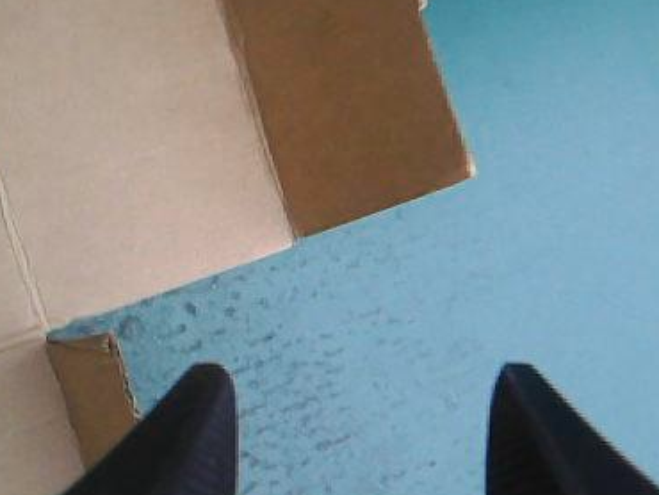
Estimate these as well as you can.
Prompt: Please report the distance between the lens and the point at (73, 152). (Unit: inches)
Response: ~13.5 inches.

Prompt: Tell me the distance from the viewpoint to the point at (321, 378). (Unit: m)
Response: ~0.367 metres.

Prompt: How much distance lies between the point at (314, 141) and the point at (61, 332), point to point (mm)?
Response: ~121 millimetres.

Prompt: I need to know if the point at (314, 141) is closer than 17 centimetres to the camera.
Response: No.

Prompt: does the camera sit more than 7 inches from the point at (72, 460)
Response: Yes.

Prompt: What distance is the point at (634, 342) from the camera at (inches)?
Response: ~16.7 inches.

